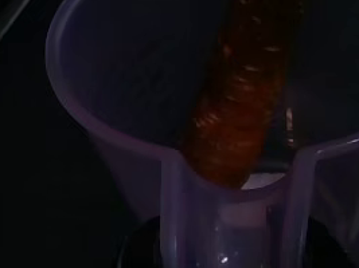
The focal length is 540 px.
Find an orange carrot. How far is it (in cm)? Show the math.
Location: (256, 35)
Opposite edges: (230, 5), (298, 27)
Apparent size = √((298 − 230)² + (27 − 5)²) = 71 px
Real size ≈ 1.5 cm
Depth = focal length × real size / apparent size = 540 × 1.5 / 71 = 11.4 cm
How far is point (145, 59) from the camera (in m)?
0.15
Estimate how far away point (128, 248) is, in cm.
8.8
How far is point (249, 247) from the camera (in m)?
0.09
